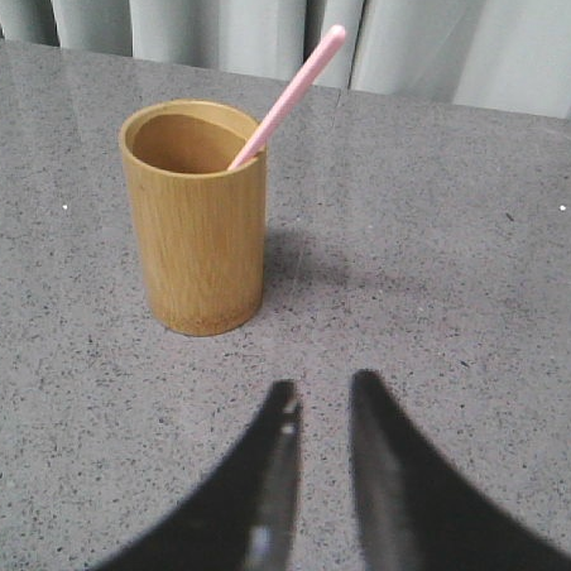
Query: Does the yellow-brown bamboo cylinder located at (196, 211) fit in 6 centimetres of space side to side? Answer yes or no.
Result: no
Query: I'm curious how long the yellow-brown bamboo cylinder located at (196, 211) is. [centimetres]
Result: 14.7 centimetres end to end.
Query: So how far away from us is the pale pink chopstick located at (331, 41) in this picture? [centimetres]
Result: About 27.1 centimetres from the camera.
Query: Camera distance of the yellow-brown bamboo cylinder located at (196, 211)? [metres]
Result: Somewhere near 0.332 metres.
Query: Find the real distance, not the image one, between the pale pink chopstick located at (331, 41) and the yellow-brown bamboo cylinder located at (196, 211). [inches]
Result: Roughly 4.6 inches in a straight line.
